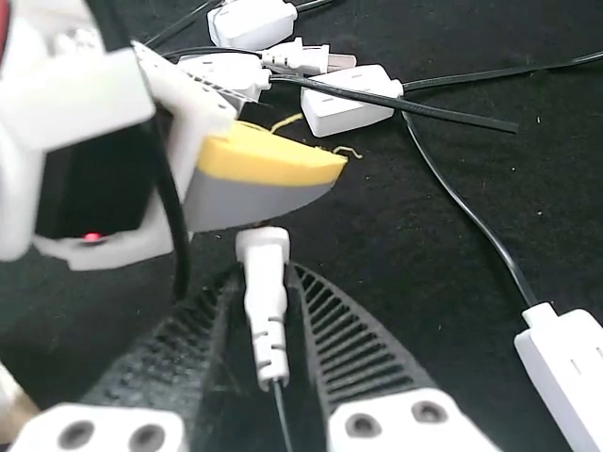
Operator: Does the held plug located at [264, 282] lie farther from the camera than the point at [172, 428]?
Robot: Yes.
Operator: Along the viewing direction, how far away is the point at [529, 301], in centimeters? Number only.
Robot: 19.2
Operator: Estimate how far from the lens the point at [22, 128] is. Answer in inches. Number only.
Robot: 2.9
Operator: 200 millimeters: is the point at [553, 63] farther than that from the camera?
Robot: Yes.
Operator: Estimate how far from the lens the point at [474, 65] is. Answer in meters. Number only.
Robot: 0.271
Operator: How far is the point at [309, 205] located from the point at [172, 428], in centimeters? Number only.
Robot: 15.9
